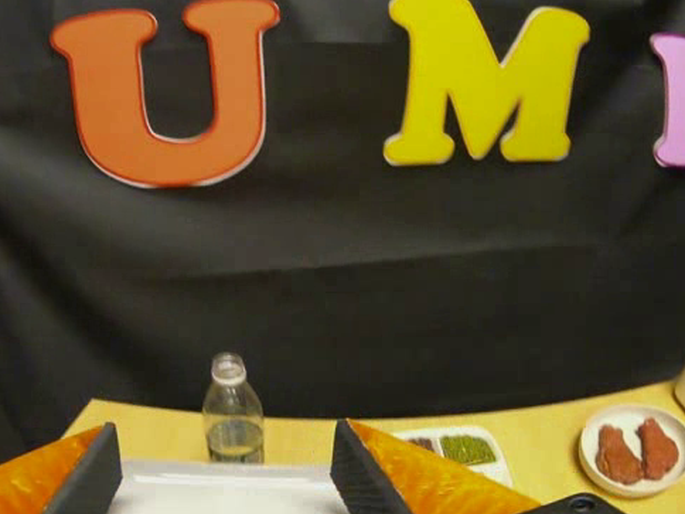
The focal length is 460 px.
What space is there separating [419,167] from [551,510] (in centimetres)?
56.3

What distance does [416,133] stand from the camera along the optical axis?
582mm

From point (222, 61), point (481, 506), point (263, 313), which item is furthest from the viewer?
point (263, 313)

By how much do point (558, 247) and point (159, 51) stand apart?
665 mm

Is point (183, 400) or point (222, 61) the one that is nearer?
point (222, 61)

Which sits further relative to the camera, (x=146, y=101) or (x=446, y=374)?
(x=446, y=374)

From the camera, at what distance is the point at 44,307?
0.62 meters

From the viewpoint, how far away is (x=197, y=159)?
55.8cm

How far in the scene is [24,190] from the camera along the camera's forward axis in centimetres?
52.1

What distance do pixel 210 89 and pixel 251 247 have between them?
249 millimetres

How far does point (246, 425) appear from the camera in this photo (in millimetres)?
374

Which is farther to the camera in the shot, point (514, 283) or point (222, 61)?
point (514, 283)

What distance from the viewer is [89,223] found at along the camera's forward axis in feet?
1.84

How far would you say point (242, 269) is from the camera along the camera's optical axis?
2.043ft

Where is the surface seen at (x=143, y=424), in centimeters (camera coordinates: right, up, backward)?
(-27.7, -28.3, -57.2)

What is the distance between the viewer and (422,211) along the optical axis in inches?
24.72

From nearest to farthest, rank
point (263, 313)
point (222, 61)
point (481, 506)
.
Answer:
point (481, 506)
point (222, 61)
point (263, 313)

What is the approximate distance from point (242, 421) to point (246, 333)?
301 millimetres

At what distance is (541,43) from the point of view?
0.54m

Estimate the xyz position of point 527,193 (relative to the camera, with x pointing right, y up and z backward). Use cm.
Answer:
(27.8, 10.2, -62.8)

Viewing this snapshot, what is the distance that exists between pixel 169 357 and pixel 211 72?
1.613ft

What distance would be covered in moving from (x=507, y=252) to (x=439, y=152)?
20.4cm

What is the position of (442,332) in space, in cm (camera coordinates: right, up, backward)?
(16.3, -13.5, -70.6)
